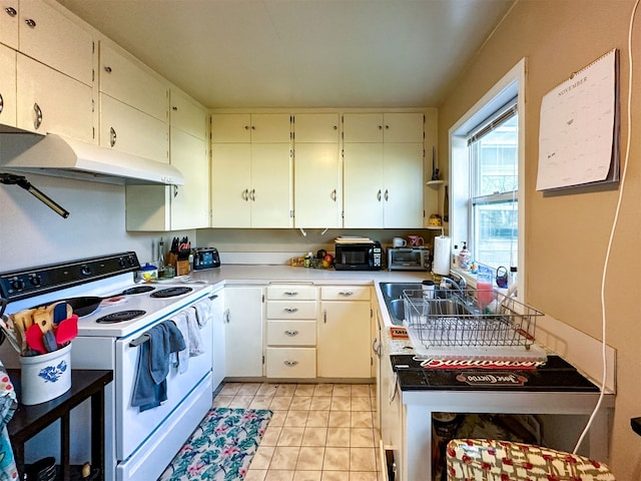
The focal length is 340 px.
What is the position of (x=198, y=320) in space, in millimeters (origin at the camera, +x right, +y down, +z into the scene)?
(-760, 497, 2113)

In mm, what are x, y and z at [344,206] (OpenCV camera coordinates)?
(219, -312, 3143)

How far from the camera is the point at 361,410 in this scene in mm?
2443

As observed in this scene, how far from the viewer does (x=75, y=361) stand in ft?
4.96

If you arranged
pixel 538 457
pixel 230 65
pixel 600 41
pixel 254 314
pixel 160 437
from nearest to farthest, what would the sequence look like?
pixel 538 457 → pixel 600 41 → pixel 160 437 → pixel 230 65 → pixel 254 314

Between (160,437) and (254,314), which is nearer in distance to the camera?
(160,437)

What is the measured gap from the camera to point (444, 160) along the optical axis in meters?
2.92

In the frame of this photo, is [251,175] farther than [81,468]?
Yes

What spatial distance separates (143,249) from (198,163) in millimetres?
881

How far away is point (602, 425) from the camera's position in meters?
1.01

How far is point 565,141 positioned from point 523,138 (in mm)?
348

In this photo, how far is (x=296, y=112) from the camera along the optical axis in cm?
314

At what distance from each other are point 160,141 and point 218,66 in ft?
2.21

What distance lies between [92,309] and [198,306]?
59cm

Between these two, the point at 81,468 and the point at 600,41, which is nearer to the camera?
the point at 600,41

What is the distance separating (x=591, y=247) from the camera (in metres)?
1.08

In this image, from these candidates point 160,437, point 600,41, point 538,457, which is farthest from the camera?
point 160,437

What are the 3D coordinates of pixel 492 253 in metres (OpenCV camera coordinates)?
(1.14, 0.08, 2.25)

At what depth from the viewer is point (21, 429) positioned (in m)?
1.06

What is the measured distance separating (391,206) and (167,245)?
2.04m

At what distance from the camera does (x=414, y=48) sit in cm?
201

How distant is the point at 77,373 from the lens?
57.5 inches

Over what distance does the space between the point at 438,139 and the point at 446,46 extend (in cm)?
117
